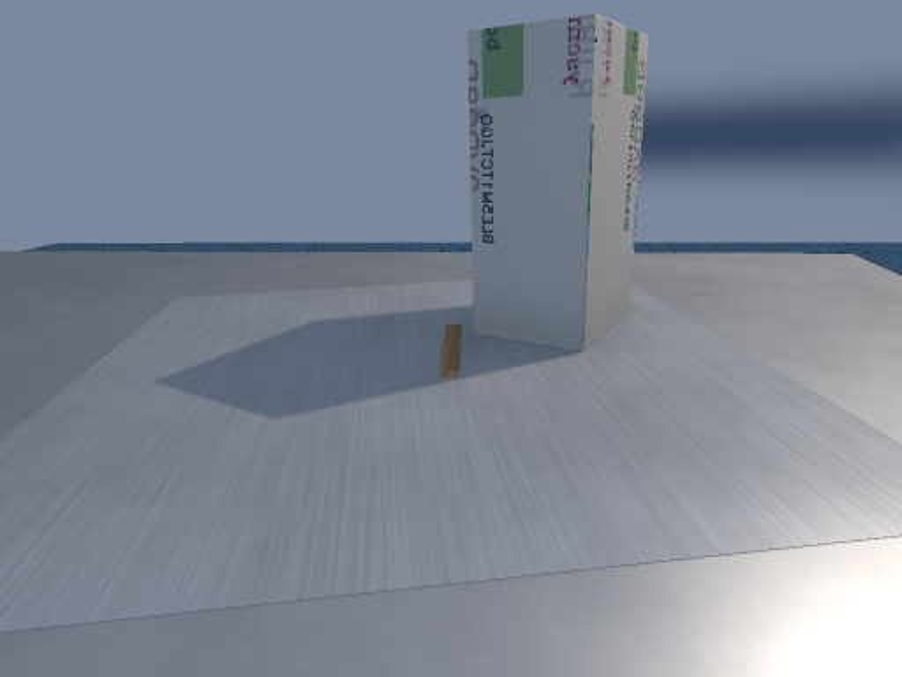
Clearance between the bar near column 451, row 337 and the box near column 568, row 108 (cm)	0.7
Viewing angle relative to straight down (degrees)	71
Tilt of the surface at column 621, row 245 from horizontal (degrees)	90
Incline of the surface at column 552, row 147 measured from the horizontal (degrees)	90
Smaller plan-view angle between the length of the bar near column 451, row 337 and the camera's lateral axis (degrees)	88
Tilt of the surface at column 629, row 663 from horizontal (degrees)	0
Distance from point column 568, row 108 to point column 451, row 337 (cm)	12.6
